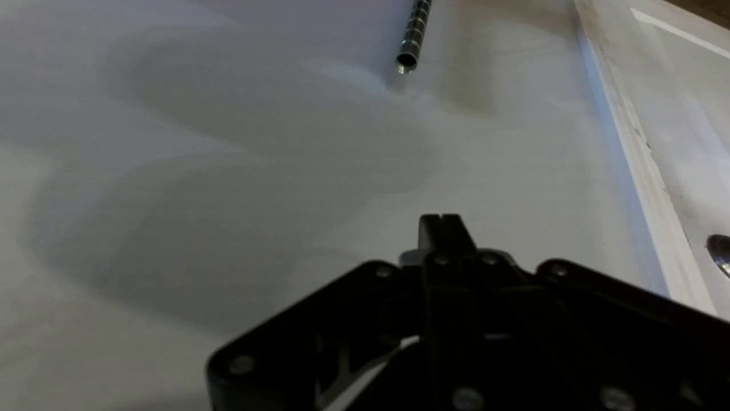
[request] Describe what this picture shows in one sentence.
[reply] A black gripper is held over a pale, flat surface with soft shadows on it, with a dark ridged metal tube near the top and a raised white edge on the right.
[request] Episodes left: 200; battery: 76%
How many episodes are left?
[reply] 200 episodes
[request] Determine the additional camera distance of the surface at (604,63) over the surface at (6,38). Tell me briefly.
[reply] By about 28.1cm.
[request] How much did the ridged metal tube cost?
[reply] I can't tell its price from the photo.
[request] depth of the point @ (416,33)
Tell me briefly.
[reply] Depth: 45.3cm.
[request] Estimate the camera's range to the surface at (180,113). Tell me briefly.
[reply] Approximately 32.5cm.
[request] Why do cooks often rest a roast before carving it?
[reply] Resting helps the meat keep more of its juices when it is cut.
